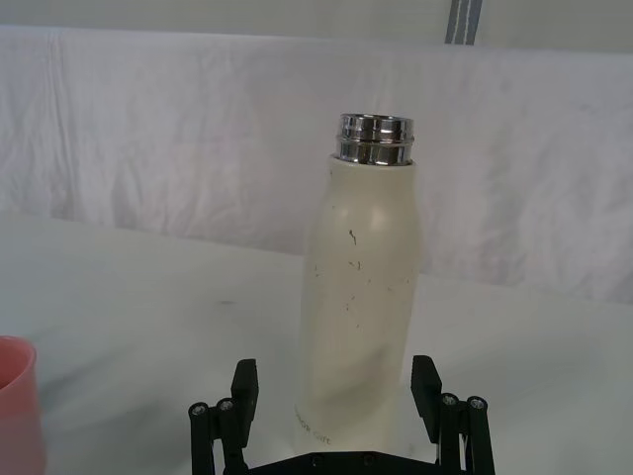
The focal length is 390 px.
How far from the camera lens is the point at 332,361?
0.709 ft

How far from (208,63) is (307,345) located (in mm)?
514

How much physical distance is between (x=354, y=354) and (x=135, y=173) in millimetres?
604

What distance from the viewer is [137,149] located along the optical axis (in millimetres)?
660

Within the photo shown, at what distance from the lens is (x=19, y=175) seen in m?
0.73

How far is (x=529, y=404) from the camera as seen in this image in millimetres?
327

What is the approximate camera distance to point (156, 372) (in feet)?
1.10

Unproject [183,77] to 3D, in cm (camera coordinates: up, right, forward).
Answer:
(25.8, -21.2, 60.1)

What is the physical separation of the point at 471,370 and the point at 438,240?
271mm

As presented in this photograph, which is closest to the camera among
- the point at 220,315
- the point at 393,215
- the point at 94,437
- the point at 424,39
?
the point at 393,215

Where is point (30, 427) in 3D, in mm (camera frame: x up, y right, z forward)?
(-106, -168, 224)

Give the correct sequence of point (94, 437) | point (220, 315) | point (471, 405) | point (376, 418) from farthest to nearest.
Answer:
point (220, 315), point (94, 437), point (376, 418), point (471, 405)

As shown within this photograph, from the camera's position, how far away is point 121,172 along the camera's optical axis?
68.1 cm

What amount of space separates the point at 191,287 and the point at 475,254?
0.42 metres

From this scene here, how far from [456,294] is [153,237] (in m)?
0.47

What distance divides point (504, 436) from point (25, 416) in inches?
12.55

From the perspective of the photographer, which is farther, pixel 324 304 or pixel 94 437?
pixel 94 437

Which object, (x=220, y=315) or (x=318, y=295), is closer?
(x=318, y=295)

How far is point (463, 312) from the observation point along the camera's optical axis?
0.47 m

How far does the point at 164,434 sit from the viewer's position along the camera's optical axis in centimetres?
27.6

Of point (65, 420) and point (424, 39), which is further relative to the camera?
point (424, 39)

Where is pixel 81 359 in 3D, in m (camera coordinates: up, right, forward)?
(-0.103, -0.212, 0.343)

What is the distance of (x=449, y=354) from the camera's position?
38.5cm
